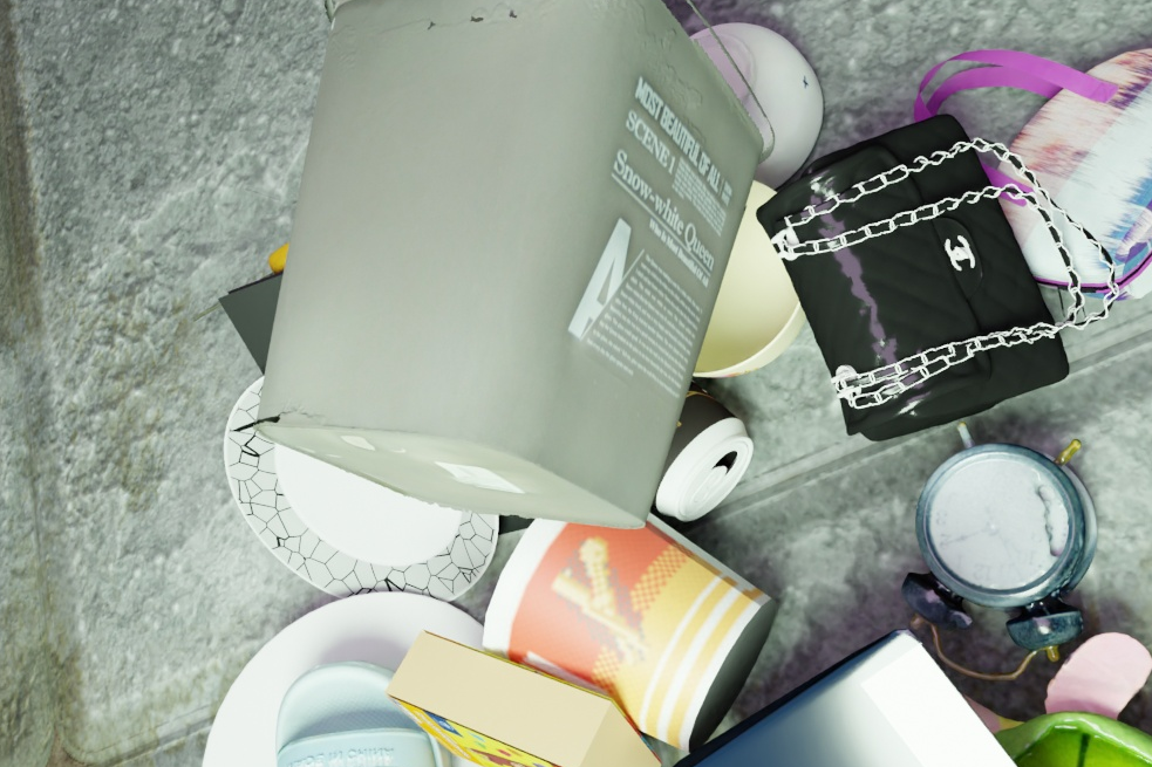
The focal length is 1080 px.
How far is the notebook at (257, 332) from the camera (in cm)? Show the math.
Endpoints: (248, 284), (502, 534)
Physical size ≈ 22.5 cm
Apparent size = sqrt((502 - 248)^2 + (534 - 284)^2) = 356 px
Distance = focal length * physical size / apparent size = 1080 * 22.5 / 356 = 68.3 cm
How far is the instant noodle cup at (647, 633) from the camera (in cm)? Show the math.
Endpoints: (512, 552), (747, 678)
Physical size ≈ 14.9 cm
Apparent size = sqrt((747 - 512)^2 + (678 - 552)^2) = 267 px
Distance = focal length * physical size / apparent size = 1080 * 14.9 / 267 = 60.3 cm
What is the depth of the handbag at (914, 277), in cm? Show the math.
Endpoints: (868, 138), (978, 414)
Physical size ≈ 14.9 cm
Apparent size = sqrt((978 - 868)^2 + (414 - 138)^2) = 297 px
Distance = focal length * physical size / apparent size = 1080 * 14.9 / 297 = 54.2 cm
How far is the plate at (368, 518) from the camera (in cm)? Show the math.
Endpoints: (227, 423), (483, 575)
Physical size ≈ 19.3 cm
Apparent size = sqrt((483 - 227)^2 + (575 - 423)^2) = 298 px
Distance = focal length * physical size / apparent size = 1080 * 19.3 / 298 = 69.9 cm
